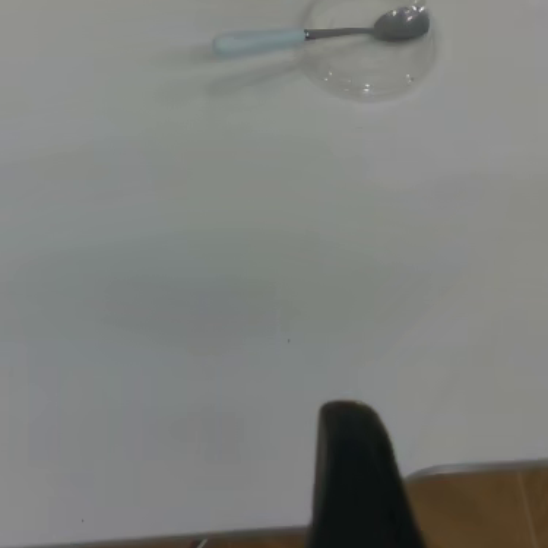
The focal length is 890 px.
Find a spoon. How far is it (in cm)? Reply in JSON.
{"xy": [409, 22], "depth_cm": 57.4}
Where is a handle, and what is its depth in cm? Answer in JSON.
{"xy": [237, 44], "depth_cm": 57.4}
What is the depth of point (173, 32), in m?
0.583
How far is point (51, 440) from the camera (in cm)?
47.4
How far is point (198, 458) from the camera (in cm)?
46.8
